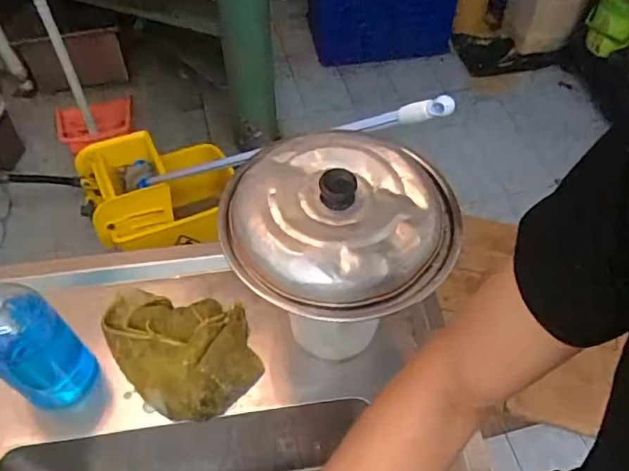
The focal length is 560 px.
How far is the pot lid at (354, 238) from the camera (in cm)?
56.6
